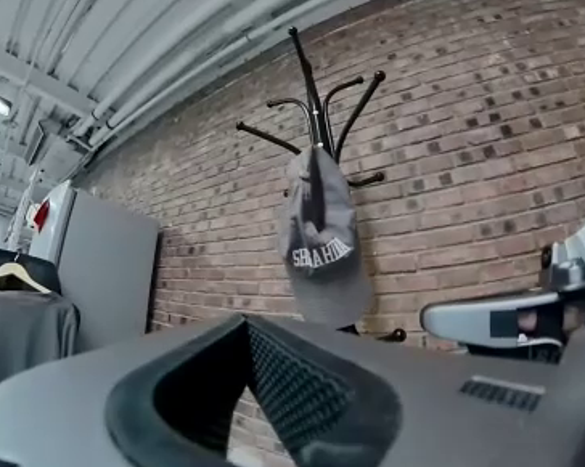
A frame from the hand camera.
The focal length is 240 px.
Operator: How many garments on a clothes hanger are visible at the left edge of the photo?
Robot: One garment.
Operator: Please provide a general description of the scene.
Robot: The view is of an indoor space with a brick wall and exposed pipes beneath a pale ceiling, seen at a tilt. A dark stand with curved arms holds headwear, while a garment hangs at the left beside a tall grey cabinet-like object. Part of a grey and black device fills the foreground.
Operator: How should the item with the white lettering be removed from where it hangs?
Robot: It should be lifted gently upwards until it clears its hook, without pulling hard enough to tip the stand.
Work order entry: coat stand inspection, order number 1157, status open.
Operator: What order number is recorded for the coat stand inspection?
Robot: Order number 1157.
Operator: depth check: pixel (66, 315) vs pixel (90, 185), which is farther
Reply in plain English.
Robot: Of the pair pixel (66, 315) and pixel (90, 185), the one farther out is pixel (90, 185).
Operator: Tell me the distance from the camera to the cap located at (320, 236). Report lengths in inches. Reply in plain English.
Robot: The distance between the lens and the cap located at (320, 236) is 13.4 inches.
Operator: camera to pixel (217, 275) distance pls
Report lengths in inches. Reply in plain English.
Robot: From the lens, pixel (217, 275) is about 40.8 inches away.
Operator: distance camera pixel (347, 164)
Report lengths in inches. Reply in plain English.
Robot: Looking through the camera, pixel (347, 164) is about 35.2 inches away.
